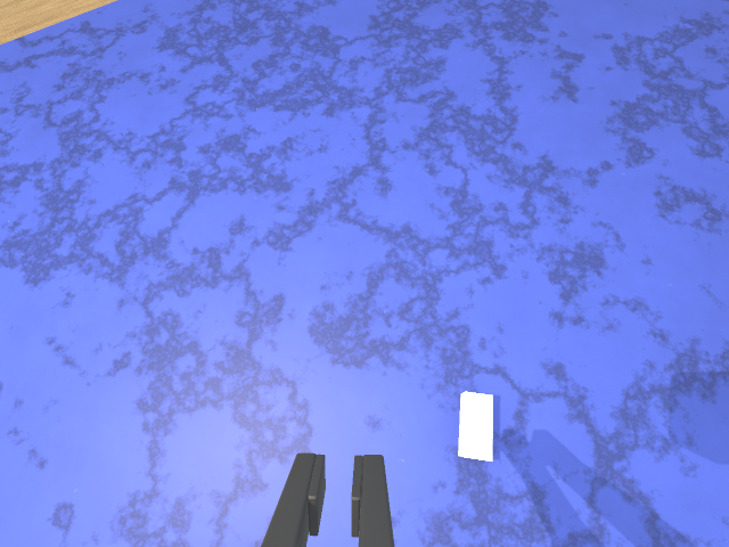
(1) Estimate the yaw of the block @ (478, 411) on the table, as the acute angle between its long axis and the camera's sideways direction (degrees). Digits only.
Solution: 82
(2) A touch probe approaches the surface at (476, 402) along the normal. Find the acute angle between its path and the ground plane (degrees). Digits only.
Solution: 90
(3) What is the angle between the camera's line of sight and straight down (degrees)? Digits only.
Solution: 23
